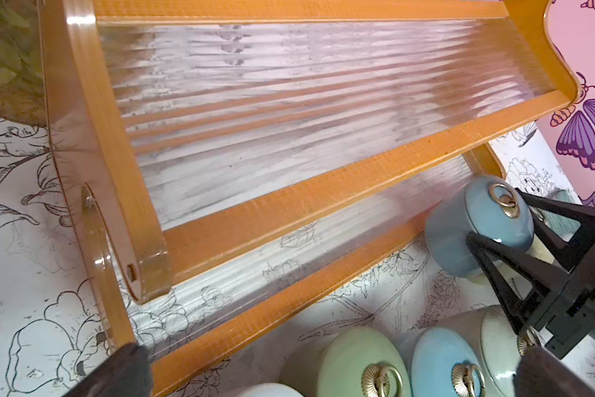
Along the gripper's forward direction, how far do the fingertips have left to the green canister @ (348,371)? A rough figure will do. The along-axis distance from the fingertips to the green canister @ (348,371) works out to 4 inches.
